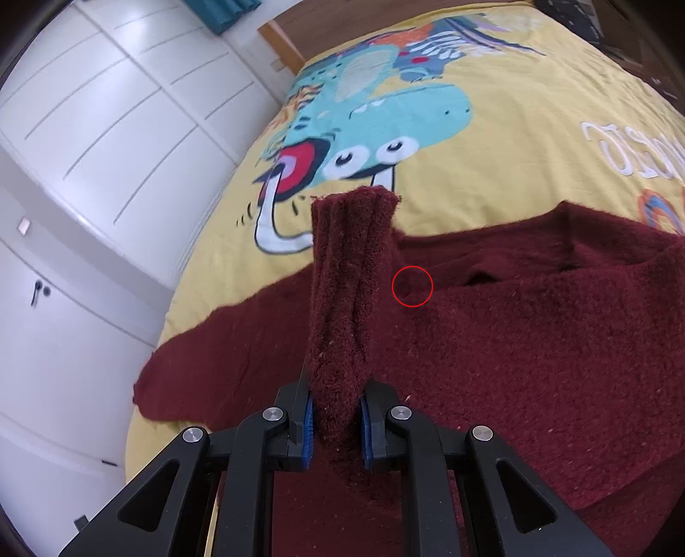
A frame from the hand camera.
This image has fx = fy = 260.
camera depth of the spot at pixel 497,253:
6.7 in.
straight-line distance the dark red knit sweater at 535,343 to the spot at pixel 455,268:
3.2 in.
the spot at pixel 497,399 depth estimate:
5.1 in.
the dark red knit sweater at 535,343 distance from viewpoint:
5.1 in.
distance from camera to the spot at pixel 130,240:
28.4 in.
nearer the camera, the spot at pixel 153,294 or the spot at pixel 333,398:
The spot at pixel 333,398.
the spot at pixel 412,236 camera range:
9.0 in.
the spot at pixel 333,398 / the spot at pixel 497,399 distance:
4.4 in.
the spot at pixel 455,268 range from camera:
7.2 in.
